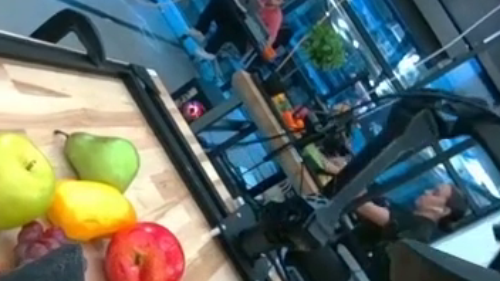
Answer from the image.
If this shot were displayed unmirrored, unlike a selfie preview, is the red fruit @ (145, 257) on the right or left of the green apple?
Right
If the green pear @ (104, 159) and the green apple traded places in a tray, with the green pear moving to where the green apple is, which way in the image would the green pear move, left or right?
Left
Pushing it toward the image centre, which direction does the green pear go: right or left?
Right
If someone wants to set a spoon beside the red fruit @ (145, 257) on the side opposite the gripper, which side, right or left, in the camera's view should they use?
Left
